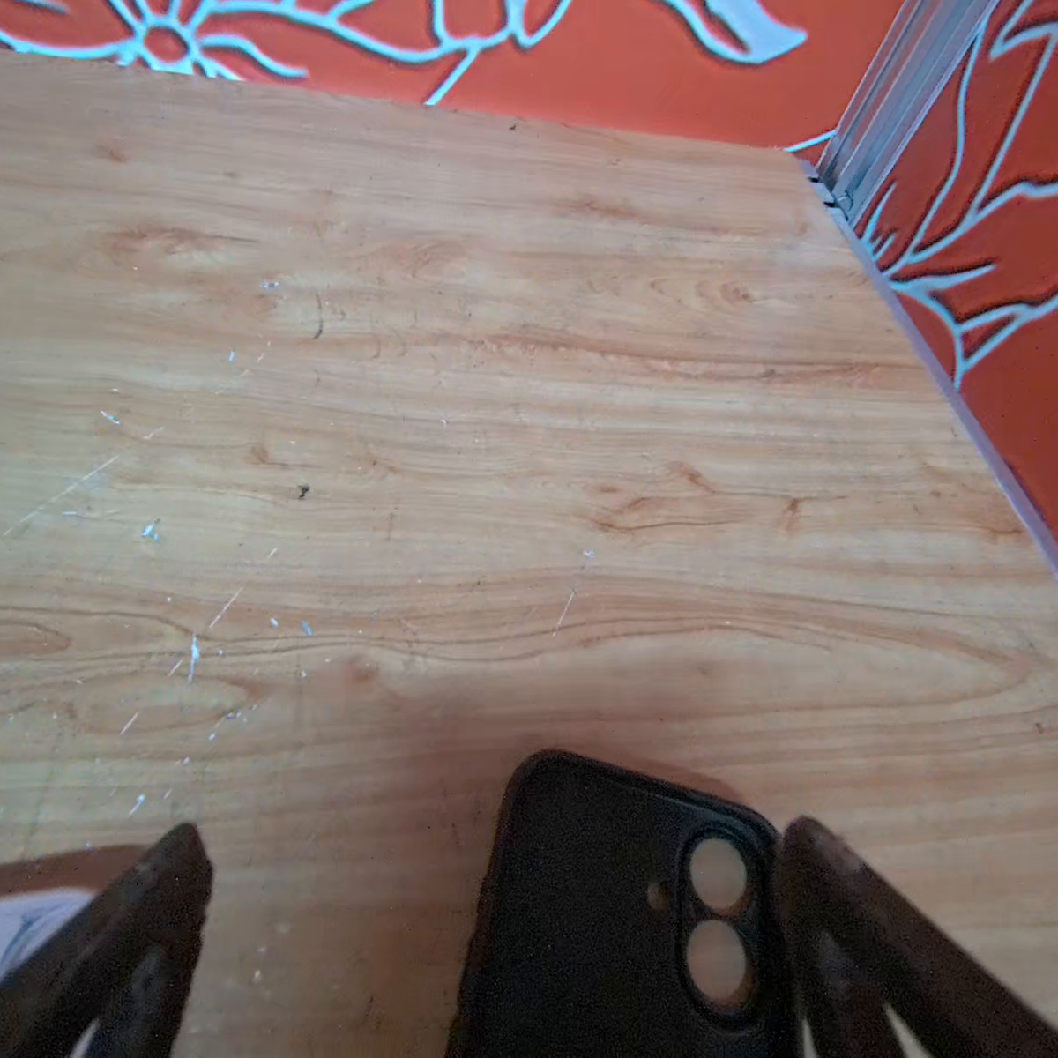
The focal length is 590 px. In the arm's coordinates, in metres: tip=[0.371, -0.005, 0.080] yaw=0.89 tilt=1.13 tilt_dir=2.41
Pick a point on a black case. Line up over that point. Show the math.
Black case: pixel (576, 982)
Spot straight below the gripper: (468, 906)
Offset right in the picture ≈ 0.026 m
Offset up in the picture ≈ -0.014 m
Picture right, in the arm's axes = (cos(yaw), sin(yaw)) = (cos(0.89), sin(0.89)) = (0.629, 0.777)
Picture up, in the arm's axes = (-sin(yaw), cos(yaw)) = (-0.777, 0.629)
Move = offset right × picture right + offset up × picture up = 0.026 × (0.629, 0.777) + (-0.014) × (-0.777, 0.629) = (0.027, 0.011) m
Goal = tip + move = (0.371, -0.005) + (0.027, 0.011) = (0.398, 0.006) m
Length of the move = √(0.027² + 0.011²) = 0.029 m
Lined up before the move (within 0.02 m)? 0.029 ≥ 0.02, so no
